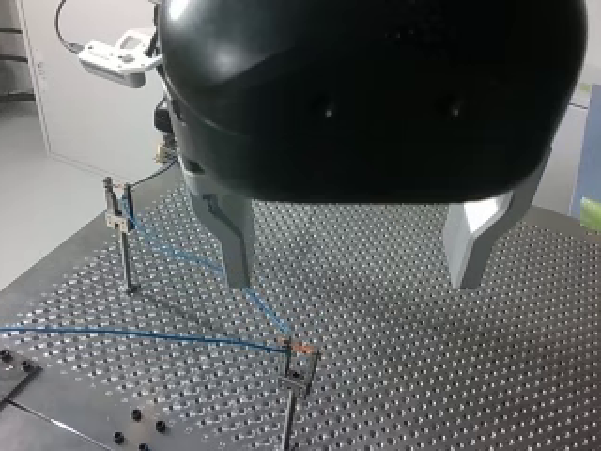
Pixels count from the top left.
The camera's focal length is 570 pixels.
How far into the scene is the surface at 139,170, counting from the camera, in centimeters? 205.6
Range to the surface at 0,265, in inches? 68.4
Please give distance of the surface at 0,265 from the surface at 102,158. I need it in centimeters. 54.2
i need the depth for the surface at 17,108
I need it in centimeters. 247.7
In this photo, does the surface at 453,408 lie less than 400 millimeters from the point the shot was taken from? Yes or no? no
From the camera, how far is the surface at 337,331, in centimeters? 73.3
